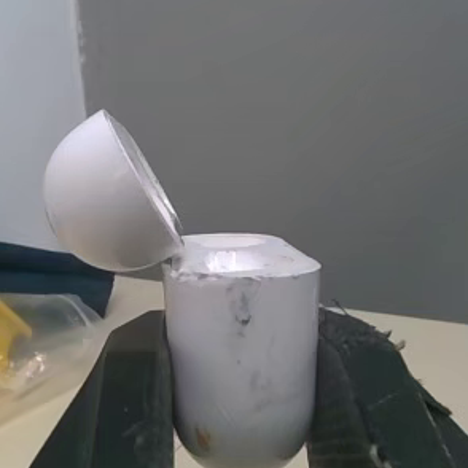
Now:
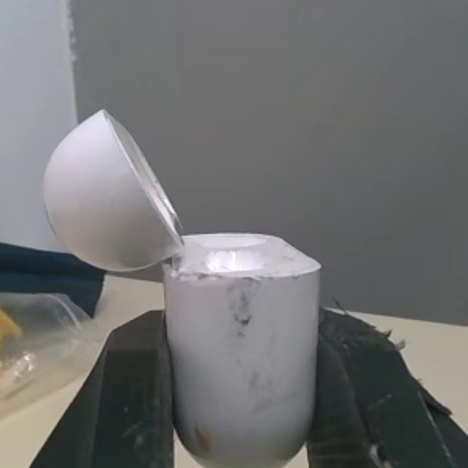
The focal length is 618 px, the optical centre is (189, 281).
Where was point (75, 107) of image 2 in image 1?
[85, 107]
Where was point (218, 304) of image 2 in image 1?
moved
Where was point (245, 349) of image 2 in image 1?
moved
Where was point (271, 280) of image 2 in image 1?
moved
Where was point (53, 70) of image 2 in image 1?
[61, 72]
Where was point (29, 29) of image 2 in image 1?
[38, 31]
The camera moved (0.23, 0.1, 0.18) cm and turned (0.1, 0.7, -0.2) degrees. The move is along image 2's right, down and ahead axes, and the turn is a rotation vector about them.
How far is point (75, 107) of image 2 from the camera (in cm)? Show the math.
Same point in image 1: (85, 107)
Lens distortion: small
Corrected for the turn = (85, 107) rotated by (-0.1, -0.7, 0.2) degrees = (78, 107)
Shift in x = 78 - 75 = 3 px, too small to triangulate
Depth ~ 92.8 cm
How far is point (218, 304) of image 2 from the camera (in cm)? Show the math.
Same point in image 1: it moved, so can't triangulate
Depth ~ 7.6 cm
